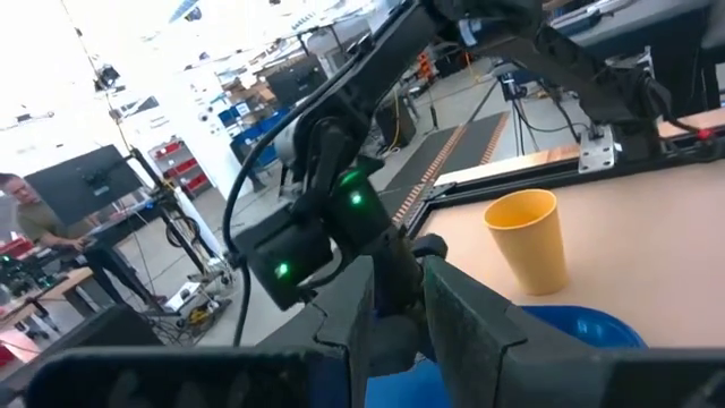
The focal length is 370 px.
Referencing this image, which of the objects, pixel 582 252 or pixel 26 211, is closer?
pixel 582 252

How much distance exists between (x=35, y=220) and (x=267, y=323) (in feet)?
6.801

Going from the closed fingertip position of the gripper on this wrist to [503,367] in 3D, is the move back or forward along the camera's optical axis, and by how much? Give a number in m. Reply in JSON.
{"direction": "back", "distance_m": 0.053}

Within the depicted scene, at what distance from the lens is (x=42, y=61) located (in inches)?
148.11

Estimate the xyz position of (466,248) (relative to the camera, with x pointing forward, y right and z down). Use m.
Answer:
(0.597, 0.164, 0.066)

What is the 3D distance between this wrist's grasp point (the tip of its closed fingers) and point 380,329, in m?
0.194

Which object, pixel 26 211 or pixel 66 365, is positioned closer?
pixel 66 365

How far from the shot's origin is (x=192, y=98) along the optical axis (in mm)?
4760

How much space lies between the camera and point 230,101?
4.994 meters

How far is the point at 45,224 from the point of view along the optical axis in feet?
9.241

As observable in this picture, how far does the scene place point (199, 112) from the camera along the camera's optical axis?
4.819 m

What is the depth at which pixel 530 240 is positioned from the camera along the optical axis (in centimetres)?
40.2

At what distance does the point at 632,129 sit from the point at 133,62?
5.240 metres

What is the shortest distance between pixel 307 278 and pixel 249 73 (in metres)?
5.320

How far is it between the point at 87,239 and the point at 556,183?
11.325ft

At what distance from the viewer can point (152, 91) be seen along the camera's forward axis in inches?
177.86

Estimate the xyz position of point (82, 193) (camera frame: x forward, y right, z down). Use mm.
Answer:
(2769, -2162, -112)

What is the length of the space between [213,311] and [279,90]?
2668mm

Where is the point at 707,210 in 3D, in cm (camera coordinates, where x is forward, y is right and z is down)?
(43.6, 41.1, 0.3)

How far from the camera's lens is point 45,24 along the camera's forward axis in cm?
370.6

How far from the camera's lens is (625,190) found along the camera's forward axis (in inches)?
21.23

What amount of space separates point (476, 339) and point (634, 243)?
48.8cm

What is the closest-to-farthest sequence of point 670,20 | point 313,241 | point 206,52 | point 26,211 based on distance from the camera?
point 313,241
point 670,20
point 26,211
point 206,52

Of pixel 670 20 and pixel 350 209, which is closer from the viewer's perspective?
pixel 350 209

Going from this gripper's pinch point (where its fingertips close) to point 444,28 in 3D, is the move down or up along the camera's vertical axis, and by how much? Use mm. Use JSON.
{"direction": "up", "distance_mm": 190}

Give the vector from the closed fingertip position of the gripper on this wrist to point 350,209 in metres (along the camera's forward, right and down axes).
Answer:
(0.185, -0.022, -0.018)

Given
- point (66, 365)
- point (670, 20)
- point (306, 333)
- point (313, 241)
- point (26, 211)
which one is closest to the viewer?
point (66, 365)
